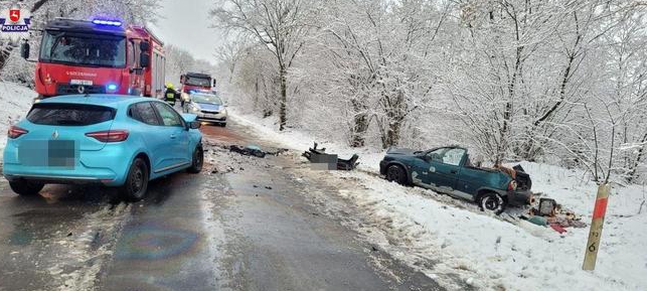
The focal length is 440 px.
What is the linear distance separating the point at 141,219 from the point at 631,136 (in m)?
12.3

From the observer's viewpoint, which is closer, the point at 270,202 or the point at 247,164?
the point at 270,202

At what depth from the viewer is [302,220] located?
20.7ft

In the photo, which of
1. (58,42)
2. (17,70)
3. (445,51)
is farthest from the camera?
(17,70)

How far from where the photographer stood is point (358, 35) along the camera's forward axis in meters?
15.7

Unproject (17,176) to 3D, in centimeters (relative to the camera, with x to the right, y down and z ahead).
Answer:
(-403, 41, 580)

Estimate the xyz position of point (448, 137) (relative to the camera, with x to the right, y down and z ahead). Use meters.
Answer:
(4.02, -0.26, 14.30)

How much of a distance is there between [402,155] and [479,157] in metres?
2.60

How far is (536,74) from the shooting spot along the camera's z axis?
12.7 metres

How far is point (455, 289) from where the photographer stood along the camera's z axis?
430 centimetres

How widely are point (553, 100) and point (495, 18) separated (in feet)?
10.00

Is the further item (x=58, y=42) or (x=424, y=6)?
(x=424, y=6)

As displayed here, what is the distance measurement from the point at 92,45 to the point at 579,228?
11.5 meters

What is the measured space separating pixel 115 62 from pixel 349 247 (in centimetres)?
812

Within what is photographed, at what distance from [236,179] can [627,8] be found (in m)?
6.88

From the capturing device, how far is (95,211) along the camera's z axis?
582 centimetres

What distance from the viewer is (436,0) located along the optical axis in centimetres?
1637

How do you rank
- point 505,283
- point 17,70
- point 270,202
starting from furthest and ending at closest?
point 17,70 > point 270,202 > point 505,283

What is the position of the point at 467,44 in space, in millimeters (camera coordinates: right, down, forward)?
(4441, -3106, 13701)

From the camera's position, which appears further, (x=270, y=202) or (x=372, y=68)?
(x=372, y=68)

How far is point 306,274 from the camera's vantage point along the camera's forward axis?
4310 mm

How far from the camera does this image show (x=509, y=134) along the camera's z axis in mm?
12805

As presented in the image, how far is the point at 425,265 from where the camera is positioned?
4.92 metres
